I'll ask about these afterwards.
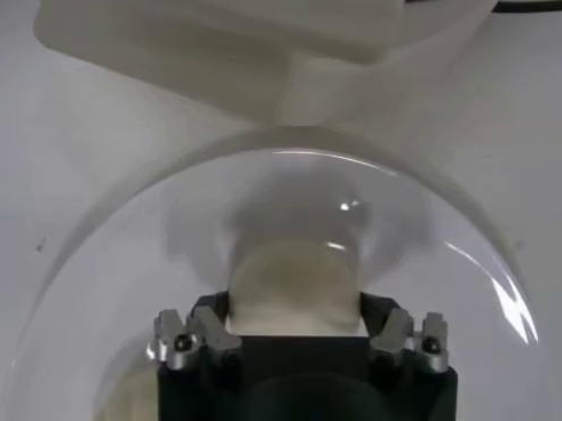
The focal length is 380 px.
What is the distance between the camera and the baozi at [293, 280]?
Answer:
approx. 22.4 cm
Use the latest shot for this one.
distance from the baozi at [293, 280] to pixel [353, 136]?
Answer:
approx. 10.3 cm
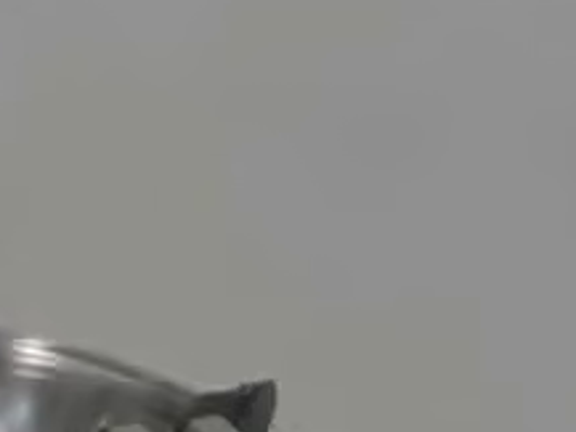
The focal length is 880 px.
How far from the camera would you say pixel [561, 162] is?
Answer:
approx. 50.8 cm
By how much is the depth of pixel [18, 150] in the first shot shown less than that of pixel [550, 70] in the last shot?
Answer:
28.4 cm
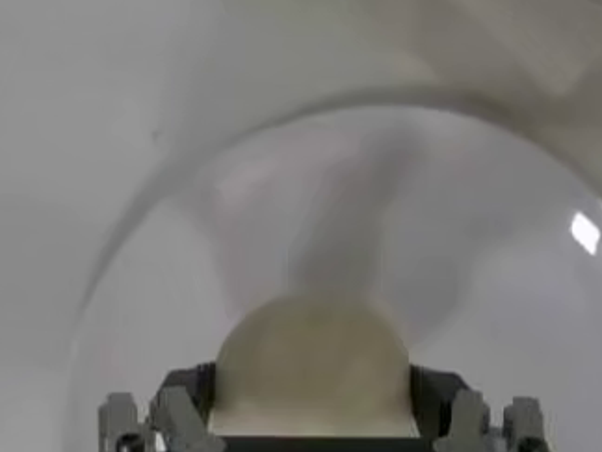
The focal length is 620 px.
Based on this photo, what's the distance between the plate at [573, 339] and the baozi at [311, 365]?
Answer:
approx. 17.3 cm
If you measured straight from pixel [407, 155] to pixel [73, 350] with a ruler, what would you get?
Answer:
approx. 18.4 cm
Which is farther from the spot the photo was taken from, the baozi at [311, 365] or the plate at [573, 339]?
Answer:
the plate
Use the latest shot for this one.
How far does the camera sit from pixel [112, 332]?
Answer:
approx. 28.0 cm
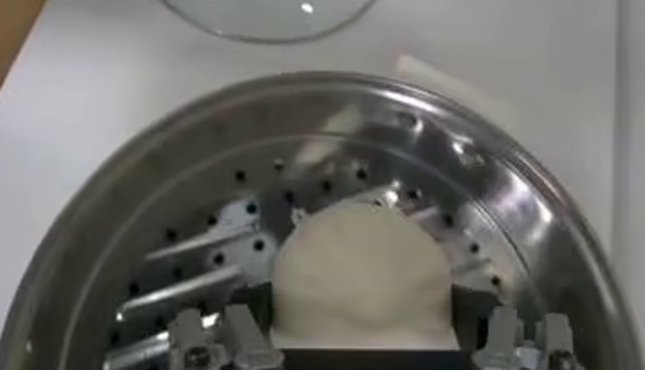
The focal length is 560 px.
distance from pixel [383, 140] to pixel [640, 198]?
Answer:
approx. 32.3 cm
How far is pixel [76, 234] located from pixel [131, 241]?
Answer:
approx. 5.8 cm
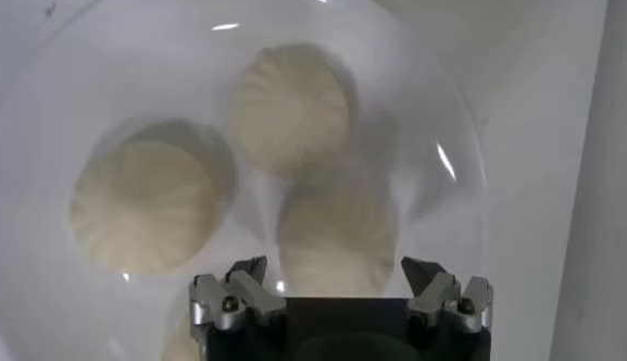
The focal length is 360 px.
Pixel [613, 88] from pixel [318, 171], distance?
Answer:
approx. 26.6 cm
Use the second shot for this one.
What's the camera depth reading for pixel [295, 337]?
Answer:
approx. 62.4 cm
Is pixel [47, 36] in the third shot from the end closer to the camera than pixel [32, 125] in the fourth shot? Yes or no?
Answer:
yes
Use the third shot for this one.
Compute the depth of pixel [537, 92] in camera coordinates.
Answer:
approx. 33.4 cm
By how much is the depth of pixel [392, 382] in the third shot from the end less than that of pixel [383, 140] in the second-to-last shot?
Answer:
12.2 cm
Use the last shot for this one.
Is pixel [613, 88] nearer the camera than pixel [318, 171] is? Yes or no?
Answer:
no
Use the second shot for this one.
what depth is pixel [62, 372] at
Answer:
approx. 43.7 cm
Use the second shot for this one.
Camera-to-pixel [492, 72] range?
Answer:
approx. 54.5 cm
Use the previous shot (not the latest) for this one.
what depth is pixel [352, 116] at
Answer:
approx. 32.3 cm
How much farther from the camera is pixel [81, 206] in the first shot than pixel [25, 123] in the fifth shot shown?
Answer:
3.3 cm
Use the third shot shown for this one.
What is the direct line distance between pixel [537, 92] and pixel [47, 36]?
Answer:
approx. 25.5 cm
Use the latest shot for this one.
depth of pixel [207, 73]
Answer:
approx. 23.4 cm
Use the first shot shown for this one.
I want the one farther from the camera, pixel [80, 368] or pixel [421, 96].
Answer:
pixel [421, 96]
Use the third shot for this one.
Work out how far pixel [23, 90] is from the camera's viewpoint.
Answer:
approx. 29.7 cm
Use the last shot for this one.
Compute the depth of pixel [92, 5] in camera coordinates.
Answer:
approx. 22.3 cm
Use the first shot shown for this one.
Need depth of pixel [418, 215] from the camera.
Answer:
approx. 24.0 cm
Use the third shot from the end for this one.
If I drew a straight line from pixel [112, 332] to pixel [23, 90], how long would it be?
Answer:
approx. 12.6 cm
